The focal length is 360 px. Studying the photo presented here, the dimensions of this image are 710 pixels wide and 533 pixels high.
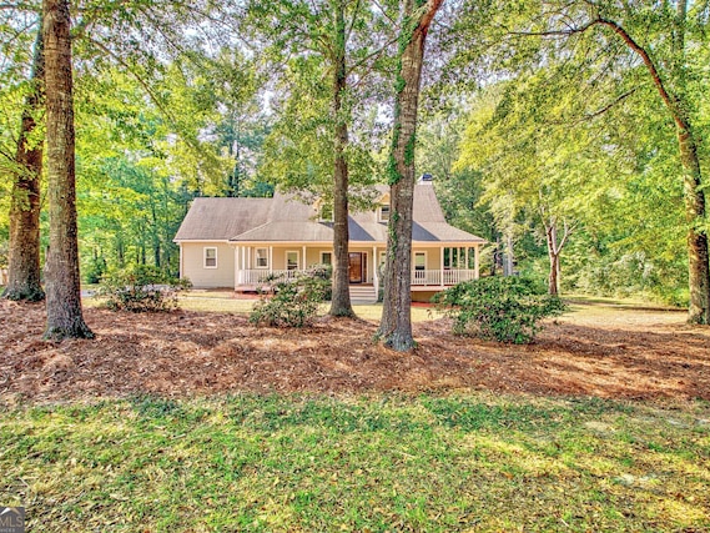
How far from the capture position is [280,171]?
398 inches

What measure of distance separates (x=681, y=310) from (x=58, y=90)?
20065mm

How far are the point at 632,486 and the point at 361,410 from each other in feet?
7.48

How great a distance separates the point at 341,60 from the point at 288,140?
7.84ft

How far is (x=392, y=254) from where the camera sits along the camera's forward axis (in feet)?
19.0

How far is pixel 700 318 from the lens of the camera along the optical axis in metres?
9.88

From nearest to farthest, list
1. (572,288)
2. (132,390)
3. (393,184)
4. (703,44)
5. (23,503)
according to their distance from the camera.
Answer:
1. (23,503)
2. (132,390)
3. (393,184)
4. (703,44)
5. (572,288)

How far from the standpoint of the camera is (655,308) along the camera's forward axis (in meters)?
15.1

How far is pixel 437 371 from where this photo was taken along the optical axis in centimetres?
511

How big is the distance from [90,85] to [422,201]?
16.2 meters

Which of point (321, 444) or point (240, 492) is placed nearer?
point (240, 492)

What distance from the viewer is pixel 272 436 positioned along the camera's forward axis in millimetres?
3218

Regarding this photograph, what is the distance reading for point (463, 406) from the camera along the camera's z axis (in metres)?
4.08

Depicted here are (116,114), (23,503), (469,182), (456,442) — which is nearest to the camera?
(23,503)

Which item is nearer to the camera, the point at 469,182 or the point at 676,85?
the point at 676,85

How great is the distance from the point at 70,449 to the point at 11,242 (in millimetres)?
9270

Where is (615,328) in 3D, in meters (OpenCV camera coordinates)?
(6.73, 1.61, 9.56)

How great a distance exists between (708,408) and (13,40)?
13.0m

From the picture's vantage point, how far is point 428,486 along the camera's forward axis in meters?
2.53

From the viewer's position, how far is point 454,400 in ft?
14.0

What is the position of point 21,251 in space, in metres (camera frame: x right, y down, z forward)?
(-8.63, -0.39, 9.11)

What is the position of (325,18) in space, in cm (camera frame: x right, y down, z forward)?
(-71, -579, 842)

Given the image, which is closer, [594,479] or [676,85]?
[594,479]
